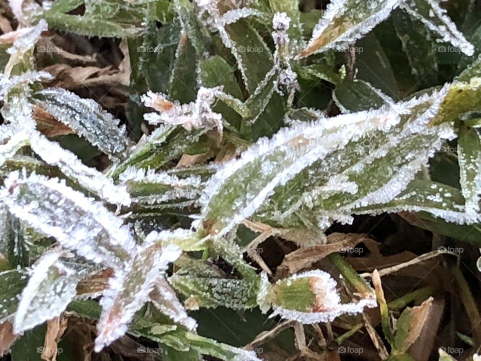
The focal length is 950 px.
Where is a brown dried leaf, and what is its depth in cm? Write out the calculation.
Position in the image: (317, 252)
Edges: (277, 271), (363, 234)
Size in the image = √((363 - 277)² + (271 - 234)²) = 94 px
Actual size ≈ 1.4 cm
Distance = focal length × actual size / size in the image = 950 × 1.4 / 94 = 14.1 cm
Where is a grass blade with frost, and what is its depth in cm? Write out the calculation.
Position in the image: (45, 292)
Edges: (19, 332), (63, 264)
Size in the image = √((63 - 19)² + (332 - 264)²) = 81 px
Actual size ≈ 1.1 cm
Distance = focal length × actual size / size in the image = 950 × 1.1 / 81 = 12.9 cm
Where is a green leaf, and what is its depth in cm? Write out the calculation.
Position in the image: (85, 120)
Edges: (40, 91), (128, 148)
Size in the image = √((128 - 40)² + (148 - 91)²) = 105 px
Actual size ≈ 1.7 cm
Distance = focal length × actual size / size in the image = 950 × 1.7 / 105 = 15.4 cm
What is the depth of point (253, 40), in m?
0.152
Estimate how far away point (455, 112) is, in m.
0.137
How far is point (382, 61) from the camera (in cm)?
15.7
